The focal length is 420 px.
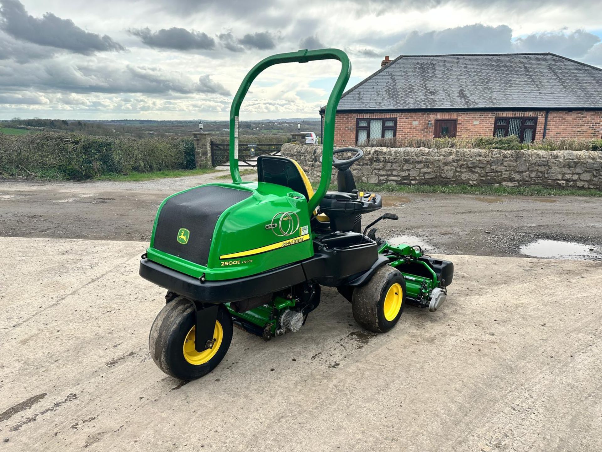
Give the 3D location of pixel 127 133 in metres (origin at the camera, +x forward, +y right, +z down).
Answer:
(20.05, -8.27, -4.40)

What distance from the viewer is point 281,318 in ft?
11.0

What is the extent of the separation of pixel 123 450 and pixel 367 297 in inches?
83.4

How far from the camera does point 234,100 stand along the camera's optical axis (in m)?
3.70

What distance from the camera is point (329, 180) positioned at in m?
3.23

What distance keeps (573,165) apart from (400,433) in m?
11.2

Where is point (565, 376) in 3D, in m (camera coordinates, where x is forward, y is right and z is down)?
(3.17, 1.99, 1.13)

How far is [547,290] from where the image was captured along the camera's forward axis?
4.83m

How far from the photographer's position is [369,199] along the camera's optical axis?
3.84 m

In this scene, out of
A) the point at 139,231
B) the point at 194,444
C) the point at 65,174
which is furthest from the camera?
the point at 65,174

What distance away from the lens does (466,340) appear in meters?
3.70

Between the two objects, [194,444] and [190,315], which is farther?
[190,315]

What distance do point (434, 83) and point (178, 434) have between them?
1935 cm

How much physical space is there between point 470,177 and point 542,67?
462 inches

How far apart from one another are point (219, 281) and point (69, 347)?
1.83m

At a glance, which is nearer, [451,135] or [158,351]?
[158,351]

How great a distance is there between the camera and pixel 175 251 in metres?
2.99

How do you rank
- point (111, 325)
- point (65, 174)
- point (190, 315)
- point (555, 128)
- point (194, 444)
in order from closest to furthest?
point (194, 444) < point (190, 315) < point (111, 325) < point (65, 174) < point (555, 128)

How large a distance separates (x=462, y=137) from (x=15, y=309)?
13.6 meters

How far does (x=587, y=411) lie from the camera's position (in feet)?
9.12

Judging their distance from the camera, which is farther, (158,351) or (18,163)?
(18,163)

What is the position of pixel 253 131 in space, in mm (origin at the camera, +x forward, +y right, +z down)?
(39312, -4412, -8779)

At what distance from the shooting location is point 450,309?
435cm
